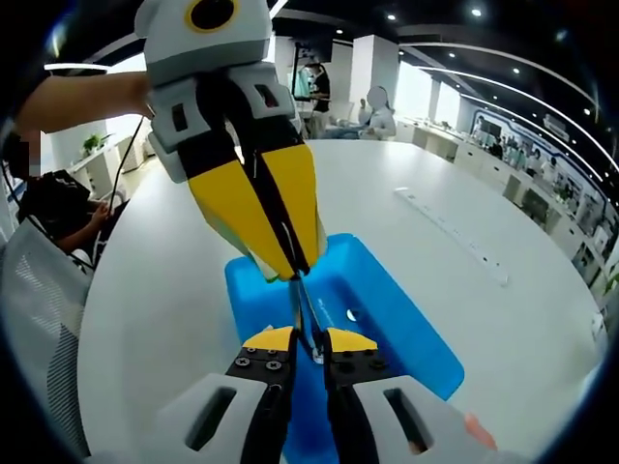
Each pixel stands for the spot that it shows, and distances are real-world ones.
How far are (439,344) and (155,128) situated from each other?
21.1cm

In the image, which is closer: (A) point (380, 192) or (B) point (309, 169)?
(B) point (309, 169)

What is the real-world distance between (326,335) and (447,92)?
603.2 cm

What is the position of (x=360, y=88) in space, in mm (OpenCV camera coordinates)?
(952, -2901, 3152)

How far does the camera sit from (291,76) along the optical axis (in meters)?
1.418

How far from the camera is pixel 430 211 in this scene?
35.1 cm

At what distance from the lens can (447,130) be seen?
3.441 m

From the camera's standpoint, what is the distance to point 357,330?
0.166 m

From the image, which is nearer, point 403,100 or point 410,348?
point 410,348

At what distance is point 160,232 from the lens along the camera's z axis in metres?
0.256

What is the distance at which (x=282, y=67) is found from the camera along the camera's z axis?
105.38 inches

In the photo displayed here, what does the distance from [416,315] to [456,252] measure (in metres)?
0.200

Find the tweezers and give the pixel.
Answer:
[301,307]

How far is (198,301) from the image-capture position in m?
0.179

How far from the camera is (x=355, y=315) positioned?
178mm

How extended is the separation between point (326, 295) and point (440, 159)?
937mm

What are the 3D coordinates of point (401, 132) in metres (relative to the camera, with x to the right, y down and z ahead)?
(1.372, -1.582, 2.609)

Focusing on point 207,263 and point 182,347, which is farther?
point 207,263
